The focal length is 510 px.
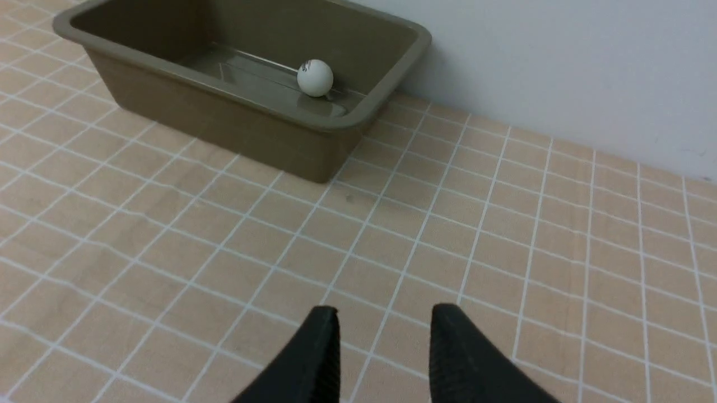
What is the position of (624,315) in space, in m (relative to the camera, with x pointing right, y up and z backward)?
(0.203, -0.084, -0.407)

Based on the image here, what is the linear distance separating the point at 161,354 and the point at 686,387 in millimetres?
365

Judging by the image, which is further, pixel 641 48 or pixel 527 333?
pixel 641 48

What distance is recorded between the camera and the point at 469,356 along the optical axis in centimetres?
9.0

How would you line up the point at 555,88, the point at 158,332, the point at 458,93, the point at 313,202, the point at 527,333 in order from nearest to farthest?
the point at 158,332, the point at 527,333, the point at 313,202, the point at 555,88, the point at 458,93

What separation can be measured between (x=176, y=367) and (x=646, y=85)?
1.646 feet

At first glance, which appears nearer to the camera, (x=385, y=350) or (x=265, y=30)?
(x=385, y=350)

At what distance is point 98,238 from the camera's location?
0.398 metres

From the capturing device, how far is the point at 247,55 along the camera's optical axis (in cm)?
62.6

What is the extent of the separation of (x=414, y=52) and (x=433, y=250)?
203 millimetres

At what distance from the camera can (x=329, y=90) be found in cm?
59.5

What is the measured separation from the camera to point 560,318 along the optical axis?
396mm

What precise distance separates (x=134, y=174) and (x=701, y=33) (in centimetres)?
53.3

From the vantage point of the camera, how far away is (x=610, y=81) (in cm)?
52.8

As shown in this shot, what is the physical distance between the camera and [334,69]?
0.596 m

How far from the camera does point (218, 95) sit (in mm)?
425

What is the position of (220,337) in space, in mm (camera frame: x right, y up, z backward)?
(-101, -87, -347)

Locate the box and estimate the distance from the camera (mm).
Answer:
(213, 120), 462 mm
